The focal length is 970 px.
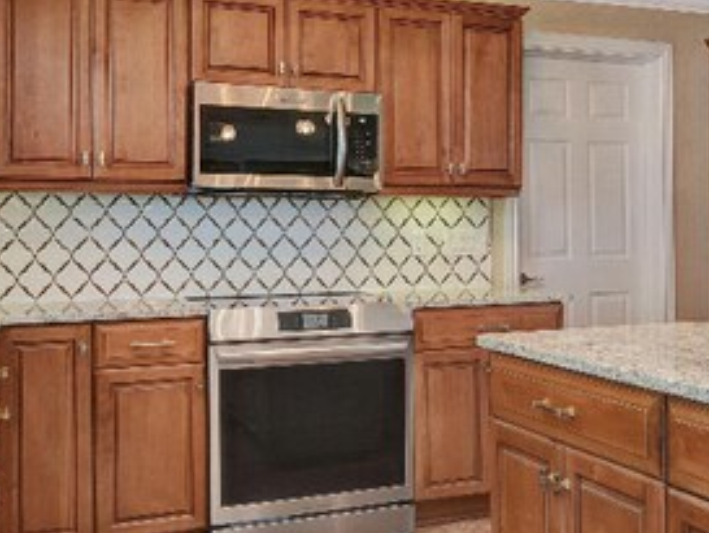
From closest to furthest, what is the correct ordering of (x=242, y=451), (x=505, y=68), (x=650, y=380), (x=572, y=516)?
1. (x=650, y=380)
2. (x=572, y=516)
3. (x=242, y=451)
4. (x=505, y=68)

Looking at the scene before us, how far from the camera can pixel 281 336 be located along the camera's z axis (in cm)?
370

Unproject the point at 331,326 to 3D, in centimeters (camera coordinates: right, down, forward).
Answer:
(-8, 23, 376)

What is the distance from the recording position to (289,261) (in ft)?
14.6

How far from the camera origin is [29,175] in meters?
3.83

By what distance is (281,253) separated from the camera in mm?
4427

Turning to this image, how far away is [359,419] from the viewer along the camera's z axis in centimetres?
383

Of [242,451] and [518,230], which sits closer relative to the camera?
[242,451]

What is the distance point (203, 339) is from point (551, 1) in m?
2.60

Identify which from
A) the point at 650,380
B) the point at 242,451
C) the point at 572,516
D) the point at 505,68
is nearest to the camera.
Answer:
the point at 650,380

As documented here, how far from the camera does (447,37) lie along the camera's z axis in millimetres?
4320

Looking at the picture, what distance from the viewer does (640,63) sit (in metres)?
5.18

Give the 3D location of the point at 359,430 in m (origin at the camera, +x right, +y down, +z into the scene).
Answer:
(0.03, 0.64, 3.83)

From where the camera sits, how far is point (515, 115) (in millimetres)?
4427

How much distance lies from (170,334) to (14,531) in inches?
33.3

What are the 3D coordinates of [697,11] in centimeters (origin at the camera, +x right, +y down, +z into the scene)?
(191, -142, 521)

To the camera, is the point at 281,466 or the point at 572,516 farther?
the point at 281,466

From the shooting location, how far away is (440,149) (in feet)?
14.2

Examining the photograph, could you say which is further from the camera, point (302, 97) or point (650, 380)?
point (302, 97)

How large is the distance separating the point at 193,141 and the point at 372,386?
1205 mm

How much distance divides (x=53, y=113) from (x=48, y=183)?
27cm

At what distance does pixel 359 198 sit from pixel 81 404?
5.21ft

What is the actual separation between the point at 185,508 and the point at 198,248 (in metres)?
1.17
